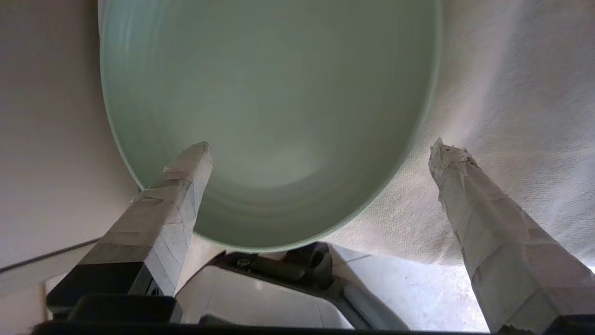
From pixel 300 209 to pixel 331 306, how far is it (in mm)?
316

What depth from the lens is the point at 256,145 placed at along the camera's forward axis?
175 mm

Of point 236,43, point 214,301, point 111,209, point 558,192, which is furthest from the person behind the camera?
point 214,301

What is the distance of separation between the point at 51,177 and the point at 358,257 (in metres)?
0.581

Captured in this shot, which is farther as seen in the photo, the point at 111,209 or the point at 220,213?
the point at 111,209

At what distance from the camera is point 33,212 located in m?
0.184

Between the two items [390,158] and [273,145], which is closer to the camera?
[390,158]

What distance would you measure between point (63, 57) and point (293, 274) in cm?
40.5

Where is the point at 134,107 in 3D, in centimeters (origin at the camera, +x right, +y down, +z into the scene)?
(-10.6, -4.0, 18.9)

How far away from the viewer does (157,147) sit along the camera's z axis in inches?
7.54

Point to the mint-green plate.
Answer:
[269,107]

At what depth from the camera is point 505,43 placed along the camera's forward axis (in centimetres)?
10.9

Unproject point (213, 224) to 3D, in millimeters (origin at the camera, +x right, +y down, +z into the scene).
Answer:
(-51, 32, 177)

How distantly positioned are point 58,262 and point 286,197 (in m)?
0.164

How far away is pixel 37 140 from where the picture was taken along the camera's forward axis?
18.5 centimetres

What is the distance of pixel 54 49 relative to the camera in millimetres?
191

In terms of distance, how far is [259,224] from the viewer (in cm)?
16.9

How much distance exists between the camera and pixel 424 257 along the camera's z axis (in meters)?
0.152
